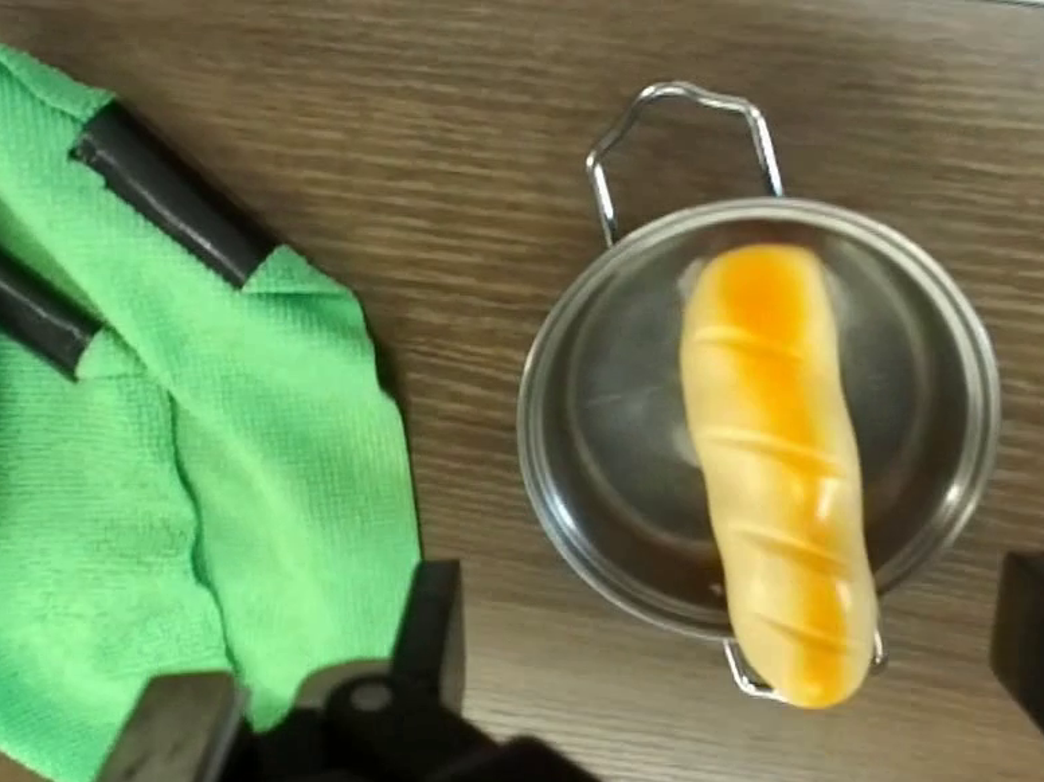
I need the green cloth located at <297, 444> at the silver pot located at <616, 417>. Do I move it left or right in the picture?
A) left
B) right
B
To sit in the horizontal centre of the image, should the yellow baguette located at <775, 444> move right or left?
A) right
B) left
B
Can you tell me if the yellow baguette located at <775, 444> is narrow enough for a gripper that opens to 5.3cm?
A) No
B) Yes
B
